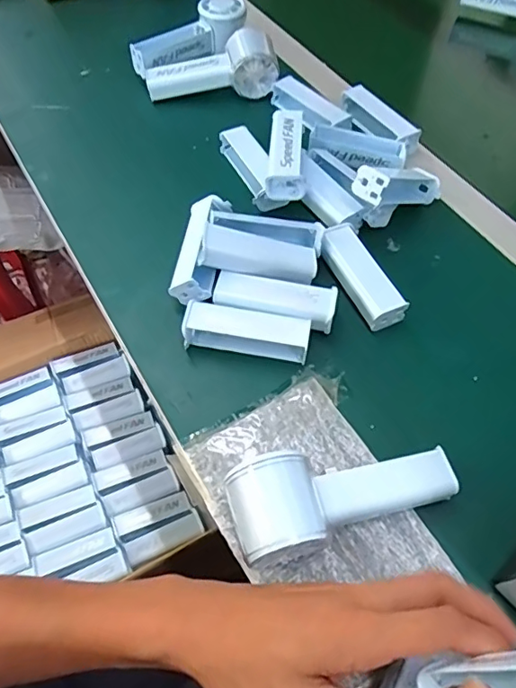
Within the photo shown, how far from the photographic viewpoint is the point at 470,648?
0.245 metres

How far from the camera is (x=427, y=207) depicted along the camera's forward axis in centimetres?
52.3

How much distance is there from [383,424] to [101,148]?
1.436 feet

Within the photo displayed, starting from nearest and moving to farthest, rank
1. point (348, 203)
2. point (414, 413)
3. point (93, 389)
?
point (414, 413) < point (348, 203) < point (93, 389)

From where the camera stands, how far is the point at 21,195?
0.850 metres

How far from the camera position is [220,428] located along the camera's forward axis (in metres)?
0.400

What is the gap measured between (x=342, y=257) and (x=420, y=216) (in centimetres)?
11.3

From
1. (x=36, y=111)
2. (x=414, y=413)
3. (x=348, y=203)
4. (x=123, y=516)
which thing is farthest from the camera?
(x=123, y=516)

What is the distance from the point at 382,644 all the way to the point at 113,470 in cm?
54.3

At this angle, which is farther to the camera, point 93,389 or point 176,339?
point 93,389

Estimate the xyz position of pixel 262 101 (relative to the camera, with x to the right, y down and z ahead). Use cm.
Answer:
(0.6, -28.8, 62.1)

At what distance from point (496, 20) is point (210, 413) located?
70.2 cm

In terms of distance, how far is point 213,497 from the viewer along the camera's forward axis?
0.371 m

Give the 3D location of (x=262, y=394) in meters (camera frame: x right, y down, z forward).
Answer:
(0.004, 0.041, 0.417)

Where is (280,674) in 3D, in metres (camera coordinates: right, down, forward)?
(0.011, 0.159, 0.250)

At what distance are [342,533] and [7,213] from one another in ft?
2.499

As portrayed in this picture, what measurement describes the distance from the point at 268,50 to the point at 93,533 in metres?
0.628

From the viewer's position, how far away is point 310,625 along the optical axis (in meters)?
0.262

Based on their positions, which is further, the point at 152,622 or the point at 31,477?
the point at 31,477

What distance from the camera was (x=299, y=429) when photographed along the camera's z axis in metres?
0.397

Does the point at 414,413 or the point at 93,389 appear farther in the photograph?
the point at 93,389

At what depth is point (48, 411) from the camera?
2.551 feet

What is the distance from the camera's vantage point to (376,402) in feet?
1.366
